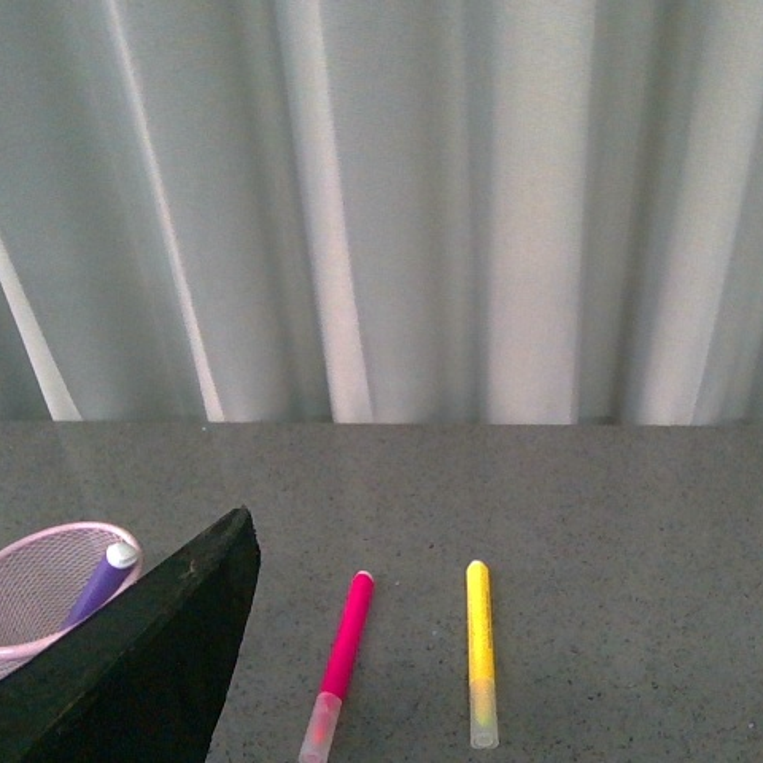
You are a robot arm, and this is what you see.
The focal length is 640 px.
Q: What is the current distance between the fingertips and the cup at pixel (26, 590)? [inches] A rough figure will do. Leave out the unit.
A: 15
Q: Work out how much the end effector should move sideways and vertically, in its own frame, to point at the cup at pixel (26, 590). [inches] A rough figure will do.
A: 10 to the left / 8 down
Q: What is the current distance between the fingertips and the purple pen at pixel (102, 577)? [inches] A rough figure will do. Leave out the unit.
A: 13
